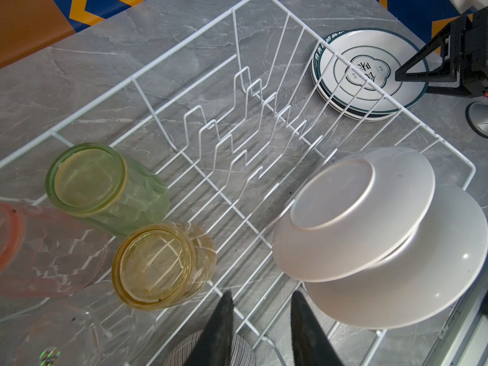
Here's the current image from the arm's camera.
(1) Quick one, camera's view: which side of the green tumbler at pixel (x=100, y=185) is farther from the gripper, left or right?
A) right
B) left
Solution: B)
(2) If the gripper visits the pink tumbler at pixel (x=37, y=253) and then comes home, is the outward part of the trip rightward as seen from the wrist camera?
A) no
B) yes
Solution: A)
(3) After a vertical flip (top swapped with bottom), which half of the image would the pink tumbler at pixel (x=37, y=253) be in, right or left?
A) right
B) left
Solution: B)
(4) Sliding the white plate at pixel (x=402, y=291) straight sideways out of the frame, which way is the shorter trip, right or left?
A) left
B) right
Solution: B)
